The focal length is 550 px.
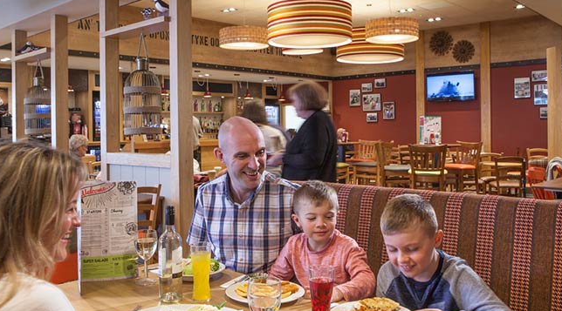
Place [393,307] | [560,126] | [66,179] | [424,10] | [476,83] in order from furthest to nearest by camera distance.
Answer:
[476,83] > [424,10] > [560,126] > [393,307] > [66,179]

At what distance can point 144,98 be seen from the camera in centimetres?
426

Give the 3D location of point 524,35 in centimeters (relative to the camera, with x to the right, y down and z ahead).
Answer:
(499, -246, 1132)

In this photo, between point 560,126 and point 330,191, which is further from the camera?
point 560,126

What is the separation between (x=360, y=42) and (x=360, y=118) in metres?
5.93

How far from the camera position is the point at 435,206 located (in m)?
2.30

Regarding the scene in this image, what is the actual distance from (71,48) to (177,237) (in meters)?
7.93

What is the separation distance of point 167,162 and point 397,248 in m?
2.61

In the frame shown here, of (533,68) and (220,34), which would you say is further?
(533,68)

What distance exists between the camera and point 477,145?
26.0 feet

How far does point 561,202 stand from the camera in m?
2.02

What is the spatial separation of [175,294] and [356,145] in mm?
12429

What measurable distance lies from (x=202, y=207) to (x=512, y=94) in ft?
34.6

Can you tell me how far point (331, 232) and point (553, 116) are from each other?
6.55 meters

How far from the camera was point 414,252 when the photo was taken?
173cm

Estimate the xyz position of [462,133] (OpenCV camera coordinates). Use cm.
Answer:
(404, -49, 1229)

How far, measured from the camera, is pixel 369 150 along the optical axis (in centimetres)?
1066

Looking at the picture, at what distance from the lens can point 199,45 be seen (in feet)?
35.2

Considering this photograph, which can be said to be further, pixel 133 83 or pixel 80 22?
pixel 80 22

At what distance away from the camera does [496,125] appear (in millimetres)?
11830

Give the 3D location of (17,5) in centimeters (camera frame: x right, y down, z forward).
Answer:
(-299, -170, 615)

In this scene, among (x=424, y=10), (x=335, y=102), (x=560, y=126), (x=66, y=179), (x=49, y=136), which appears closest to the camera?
(x=66, y=179)

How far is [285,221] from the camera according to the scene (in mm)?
2397
